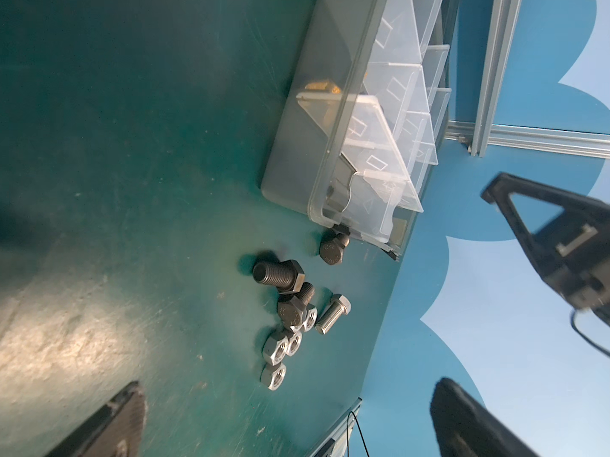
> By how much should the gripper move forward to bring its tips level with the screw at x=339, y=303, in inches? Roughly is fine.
roughly 8 inches
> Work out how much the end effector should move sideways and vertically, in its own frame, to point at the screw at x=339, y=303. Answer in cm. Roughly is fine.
right by 6 centimeters / down by 16 centimeters
